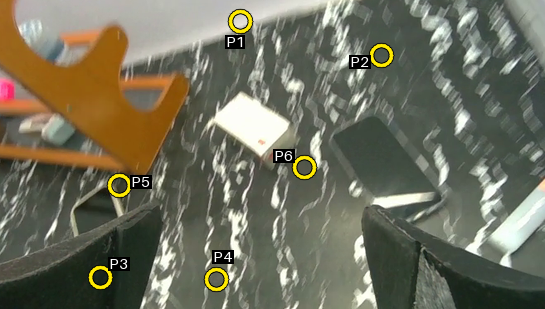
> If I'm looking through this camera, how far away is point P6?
Depth: 463 millimetres.
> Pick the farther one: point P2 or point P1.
Farther: point P1
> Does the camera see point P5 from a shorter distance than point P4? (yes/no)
No
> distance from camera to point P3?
Close to 98 millimetres.
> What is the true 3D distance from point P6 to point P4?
Estimated: 174 millimetres.
